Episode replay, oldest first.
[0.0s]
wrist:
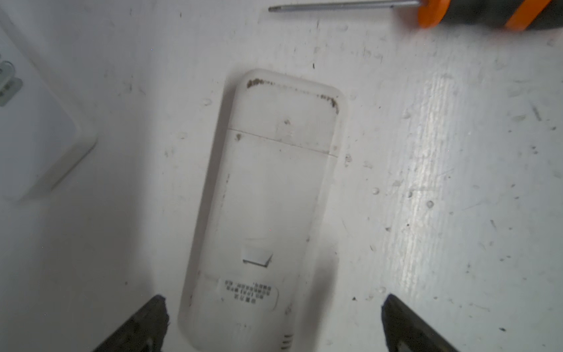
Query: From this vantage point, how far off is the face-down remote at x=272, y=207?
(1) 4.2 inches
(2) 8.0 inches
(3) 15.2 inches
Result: (1)
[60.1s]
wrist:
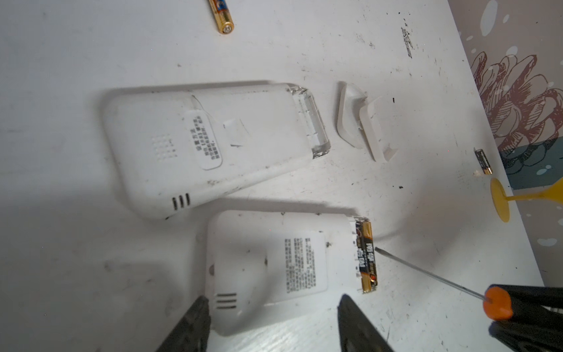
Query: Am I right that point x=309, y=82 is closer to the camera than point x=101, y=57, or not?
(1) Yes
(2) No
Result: (2)
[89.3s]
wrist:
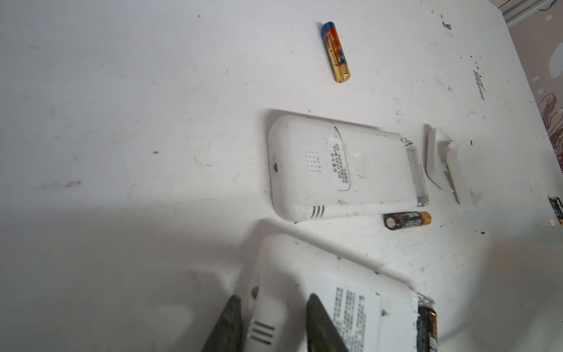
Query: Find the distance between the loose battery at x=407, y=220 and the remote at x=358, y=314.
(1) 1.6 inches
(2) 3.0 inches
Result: (2)
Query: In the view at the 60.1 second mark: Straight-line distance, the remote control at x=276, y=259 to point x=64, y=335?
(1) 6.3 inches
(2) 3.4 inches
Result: (2)
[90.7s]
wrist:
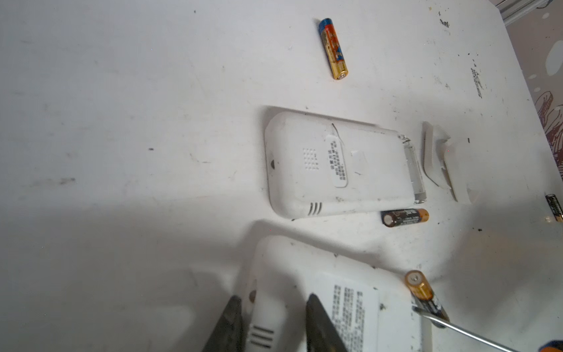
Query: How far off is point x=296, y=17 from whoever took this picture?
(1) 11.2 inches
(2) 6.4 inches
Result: (2)
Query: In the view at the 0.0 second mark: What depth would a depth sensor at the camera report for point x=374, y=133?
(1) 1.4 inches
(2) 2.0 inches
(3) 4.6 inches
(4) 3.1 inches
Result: (3)
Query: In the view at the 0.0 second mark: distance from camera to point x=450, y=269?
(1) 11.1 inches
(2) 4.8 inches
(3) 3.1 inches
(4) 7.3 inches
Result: (2)
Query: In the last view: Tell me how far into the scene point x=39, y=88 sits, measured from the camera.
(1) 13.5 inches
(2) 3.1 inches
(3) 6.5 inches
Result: (2)
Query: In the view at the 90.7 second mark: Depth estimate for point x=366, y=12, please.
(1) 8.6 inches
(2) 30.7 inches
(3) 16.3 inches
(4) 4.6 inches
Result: (1)
